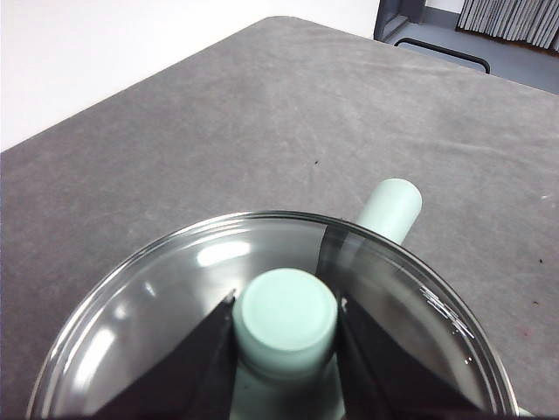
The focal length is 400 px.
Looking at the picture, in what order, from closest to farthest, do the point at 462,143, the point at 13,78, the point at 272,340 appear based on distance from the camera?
the point at 272,340 < the point at 13,78 < the point at 462,143

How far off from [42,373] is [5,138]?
392 millimetres

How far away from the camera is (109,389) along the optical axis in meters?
0.147

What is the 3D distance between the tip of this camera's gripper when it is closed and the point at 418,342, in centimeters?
7.3

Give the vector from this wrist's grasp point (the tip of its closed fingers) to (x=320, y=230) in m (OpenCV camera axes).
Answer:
(0.016, -0.020, 0.074)

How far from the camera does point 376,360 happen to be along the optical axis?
0.082 m

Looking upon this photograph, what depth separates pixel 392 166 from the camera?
46.3cm

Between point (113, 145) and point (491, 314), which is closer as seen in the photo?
point (491, 314)

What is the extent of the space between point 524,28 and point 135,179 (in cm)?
323.6

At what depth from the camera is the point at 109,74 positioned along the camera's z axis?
0.513 m

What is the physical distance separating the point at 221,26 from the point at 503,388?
665 mm

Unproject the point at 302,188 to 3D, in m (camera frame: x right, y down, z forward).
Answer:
(0.018, -0.023, 0.424)

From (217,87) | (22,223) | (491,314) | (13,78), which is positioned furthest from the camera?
(217,87)

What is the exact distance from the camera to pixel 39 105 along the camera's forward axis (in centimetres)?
44.9

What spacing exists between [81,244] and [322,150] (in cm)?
27.6

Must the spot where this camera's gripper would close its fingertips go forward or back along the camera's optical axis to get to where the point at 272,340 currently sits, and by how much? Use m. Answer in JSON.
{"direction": "back", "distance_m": 0.021}

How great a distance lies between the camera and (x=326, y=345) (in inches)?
4.16

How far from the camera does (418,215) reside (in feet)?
1.335

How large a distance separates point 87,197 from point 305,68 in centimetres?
38.4

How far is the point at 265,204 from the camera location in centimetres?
40.3

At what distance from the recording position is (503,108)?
574 mm

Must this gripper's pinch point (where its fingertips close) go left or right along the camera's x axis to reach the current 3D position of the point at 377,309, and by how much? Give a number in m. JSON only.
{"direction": "right", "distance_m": 0.040}

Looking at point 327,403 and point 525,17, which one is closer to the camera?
point 327,403

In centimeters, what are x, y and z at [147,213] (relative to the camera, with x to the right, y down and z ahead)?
(-13.4, 0.2, 38.2)

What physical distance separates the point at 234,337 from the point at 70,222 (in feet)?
1.049

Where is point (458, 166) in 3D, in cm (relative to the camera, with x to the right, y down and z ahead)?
(20.3, -5.2, 47.0)

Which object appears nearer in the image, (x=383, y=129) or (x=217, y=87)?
(x=383, y=129)
